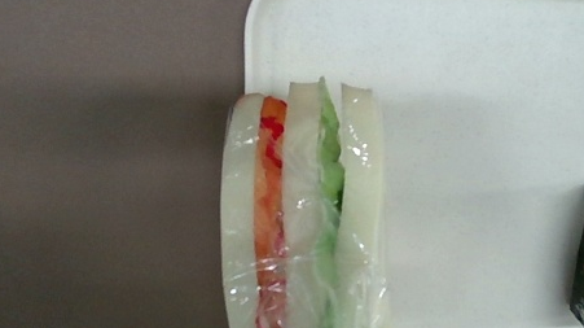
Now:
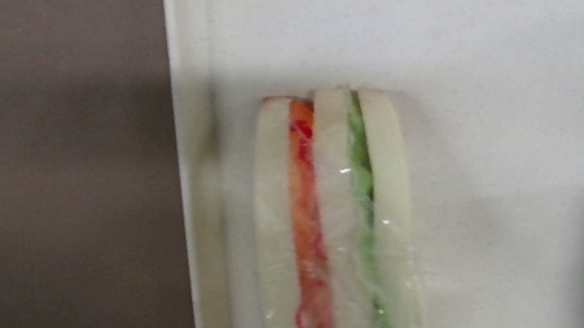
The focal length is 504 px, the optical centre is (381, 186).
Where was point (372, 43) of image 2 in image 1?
[398, 70]
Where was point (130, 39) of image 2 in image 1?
[211, 59]
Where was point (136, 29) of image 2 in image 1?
[217, 52]
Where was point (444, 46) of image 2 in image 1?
[453, 75]
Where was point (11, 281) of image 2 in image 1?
[98, 246]
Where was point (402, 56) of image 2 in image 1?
[420, 81]
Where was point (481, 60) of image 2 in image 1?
[480, 87]
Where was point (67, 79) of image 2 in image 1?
[160, 88]
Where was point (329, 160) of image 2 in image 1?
moved
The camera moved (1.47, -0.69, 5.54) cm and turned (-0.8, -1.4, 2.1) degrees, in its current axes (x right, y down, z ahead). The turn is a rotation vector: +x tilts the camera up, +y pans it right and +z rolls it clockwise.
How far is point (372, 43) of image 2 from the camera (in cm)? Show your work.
In image 1: (398, 70)
Lens distortion: small
Corrected for the turn = (398, 70) rotated by (0.8, 1.4, -2.1) degrees = (406, 62)
Shift in x = 406 − 372 = 34 px
Pixels from centre = 406 − 381 = 25 px
Depth = (focal length × move right − pixels from centre × move ahead) / shift = (504 × 1.47 − 25 × 5.54) / 34 = (740.88 − 138.5) / 34 = 602.38 / 34 = 17.7 cm
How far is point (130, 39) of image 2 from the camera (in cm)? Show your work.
In image 1: (211, 59)
Lens distortion: small
Corrected for the turn = (211, 59) rotated by (0.8, 1.4, -2.1) degrees = (219, 59)
Shift in x = 219 − 130 = 89 px
Pixels from centre = 219 − 381 = -162 px
Depth = (focal length × move right − pixels from centre × move ahead) / shift = (504 × 1.47 − (-162) × 5.54) / 89 = (740.88 − (-897.48)) / 89 = 1638.36 / 89 = 18.4 cm
